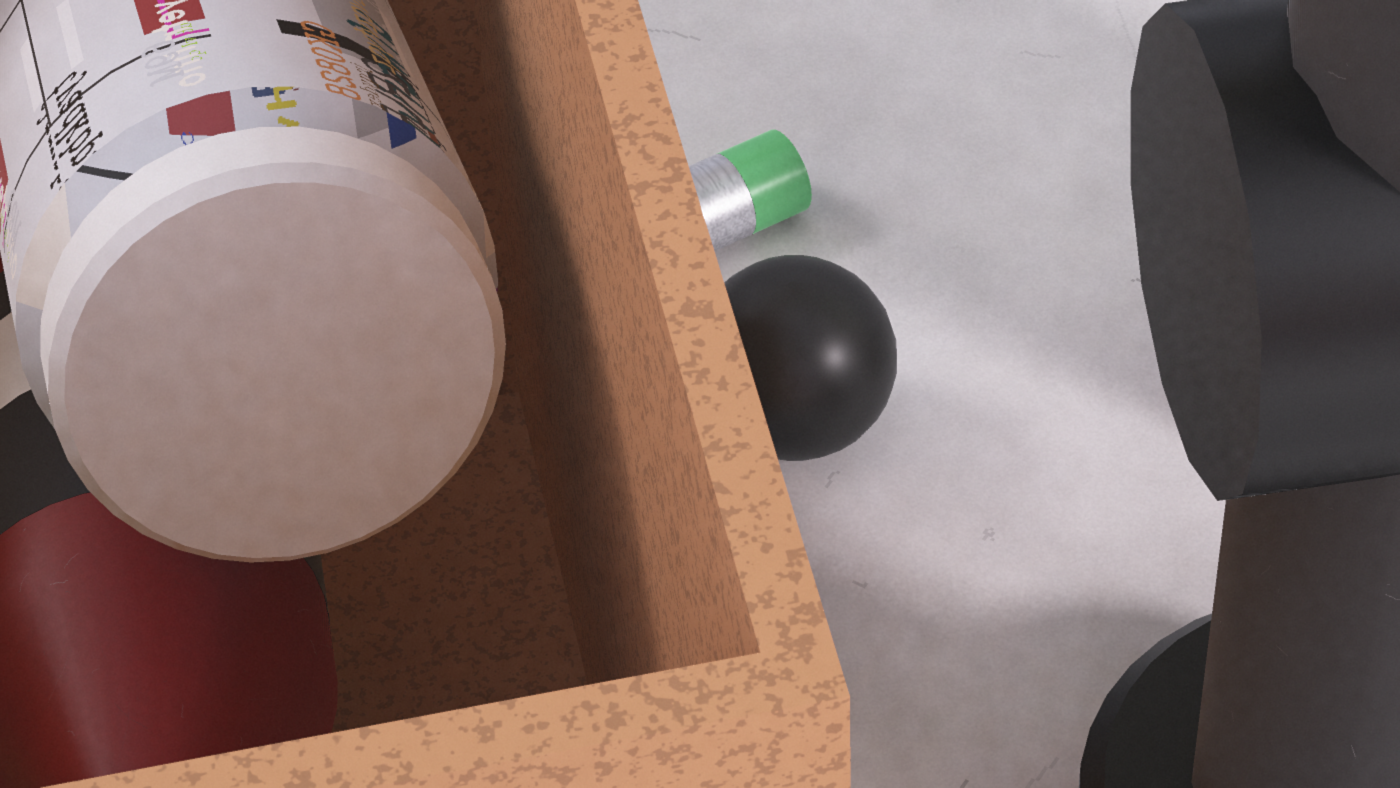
The range from the camera to the jar seen at (243, 266) is 0.446m.
The distance between the lens and the surface at (535, 425) is 0.627m.
The camera is separated from the ball seen at (814, 352) by 0.621m.
Of the surface at (1274, 698) and the surface at (530, 486), the one nearer the lens is the surface at (1274, 698).
From the lens, the surface at (457, 693) is about 0.610m away.
Measured point to point, the ball seen at (814, 352) and the jar seen at (243, 266) are 0.194m apart.
